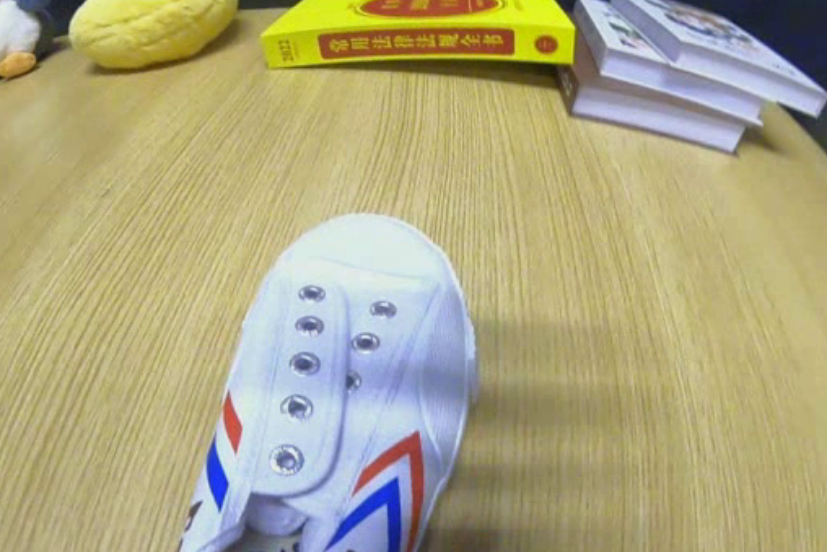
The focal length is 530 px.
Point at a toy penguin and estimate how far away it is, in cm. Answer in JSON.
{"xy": [25, 35], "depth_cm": 44.7}
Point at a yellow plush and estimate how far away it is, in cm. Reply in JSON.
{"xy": [155, 13], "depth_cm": 36.3}
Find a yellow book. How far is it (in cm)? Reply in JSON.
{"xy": [458, 21], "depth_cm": 33.8}
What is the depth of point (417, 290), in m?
0.188
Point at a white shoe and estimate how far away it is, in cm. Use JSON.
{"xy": [350, 393], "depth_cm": 16.5}
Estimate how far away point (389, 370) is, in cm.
17.1
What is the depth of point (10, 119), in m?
0.397
